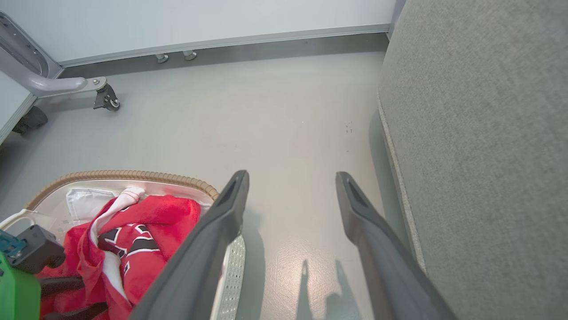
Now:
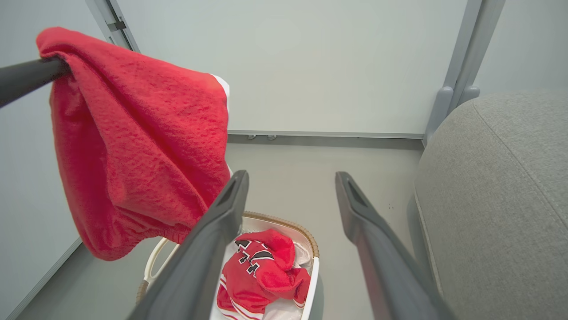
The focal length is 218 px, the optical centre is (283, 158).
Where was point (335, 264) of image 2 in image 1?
[277, 215]
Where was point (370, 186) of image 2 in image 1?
[323, 104]
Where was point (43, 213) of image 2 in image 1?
out of view
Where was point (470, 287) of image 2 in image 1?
[481, 267]
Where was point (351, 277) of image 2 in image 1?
[298, 229]
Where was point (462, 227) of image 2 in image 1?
[471, 154]
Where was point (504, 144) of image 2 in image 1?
out of view
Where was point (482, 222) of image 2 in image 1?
[530, 142]
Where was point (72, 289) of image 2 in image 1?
out of view
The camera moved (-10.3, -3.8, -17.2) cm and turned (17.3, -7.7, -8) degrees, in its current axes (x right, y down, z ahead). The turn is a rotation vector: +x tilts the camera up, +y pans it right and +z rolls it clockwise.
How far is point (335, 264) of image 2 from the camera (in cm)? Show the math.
Same point in image 1: (277, 215)
Lens distortion: small
With the camera's turn undone = (277, 215) rotated by (-17.3, 7.7, 8) degrees = (294, 295)
Disparity in x = 294 - 335 = -41 px
Pixels from centre = 294 - 283 = 11 px
Depth = (focal length * move right - pixels from centre * move ahead) / disparity = (218 * (-10.3) - 11 * (-17.2)) / (-41) = (-2245.4 - (-189.2)) / (-41) = -2056.2 / (-41) = 50.2 cm
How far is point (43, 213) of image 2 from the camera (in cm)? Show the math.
Same point in image 1: out of view, so can't triangulate
Depth by eye ~ 47.7 cm
